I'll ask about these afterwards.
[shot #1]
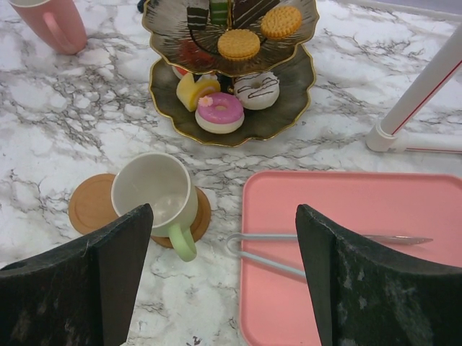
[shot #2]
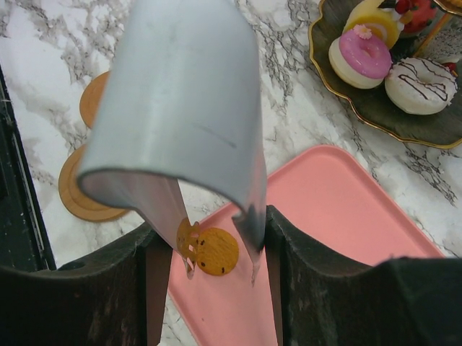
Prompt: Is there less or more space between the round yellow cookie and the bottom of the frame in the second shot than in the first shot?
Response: less

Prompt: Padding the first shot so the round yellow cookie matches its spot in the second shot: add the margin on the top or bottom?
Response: top

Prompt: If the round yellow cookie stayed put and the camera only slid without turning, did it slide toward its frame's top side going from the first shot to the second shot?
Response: yes

